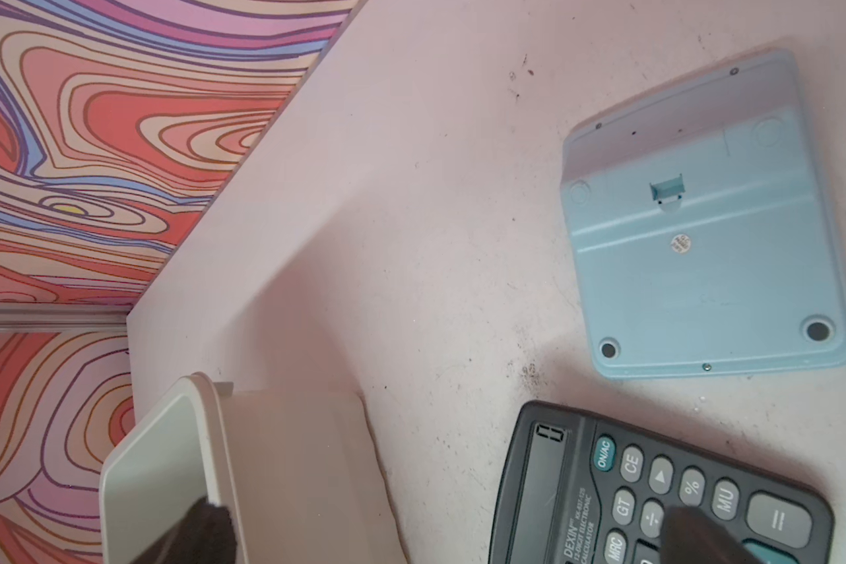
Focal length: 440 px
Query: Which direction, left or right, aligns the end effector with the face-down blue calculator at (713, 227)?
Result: right
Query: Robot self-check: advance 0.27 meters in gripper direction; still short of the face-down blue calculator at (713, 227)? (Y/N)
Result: N
